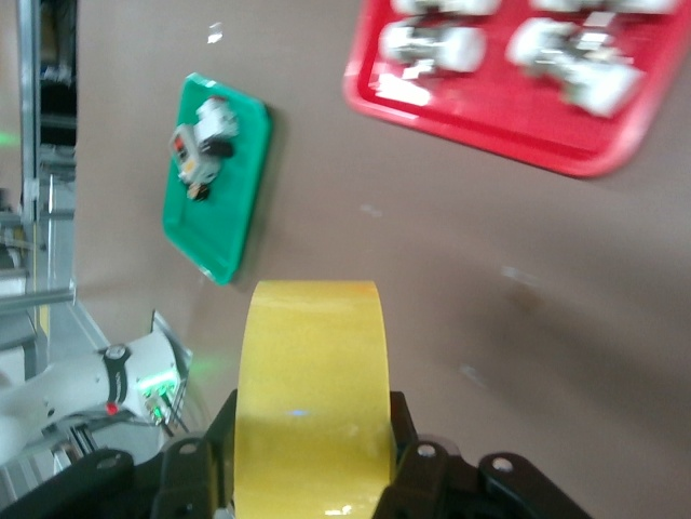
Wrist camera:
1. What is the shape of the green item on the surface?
It is rectangular with rounded corners.
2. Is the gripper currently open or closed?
This cannot be determined with certainty, as the wide yellow piece in front hides the space between the black parts of the gripper.
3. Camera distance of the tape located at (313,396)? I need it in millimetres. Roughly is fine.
approx. 122 mm
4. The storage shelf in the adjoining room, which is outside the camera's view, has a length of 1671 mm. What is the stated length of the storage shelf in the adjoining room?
1671 mm
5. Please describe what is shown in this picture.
The picture shows a brown surface bearing a green tray and a red tray that hold white and metallic parts, with a wide yellow piece between black gripper parts in the foreground and a white robotic arm at the left.
